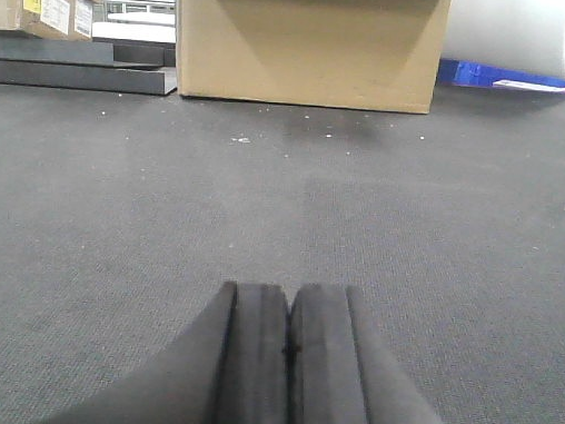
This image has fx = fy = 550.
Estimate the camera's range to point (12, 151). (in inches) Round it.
Estimated at 24 inches.
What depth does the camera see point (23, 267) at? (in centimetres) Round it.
I'd estimate 39 centimetres.
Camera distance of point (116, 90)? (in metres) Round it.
Looks like 0.93 metres.
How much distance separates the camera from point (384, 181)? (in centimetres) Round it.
About 62 centimetres from the camera.
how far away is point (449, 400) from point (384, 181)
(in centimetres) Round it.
roughly 35 centimetres
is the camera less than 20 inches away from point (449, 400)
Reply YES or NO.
YES
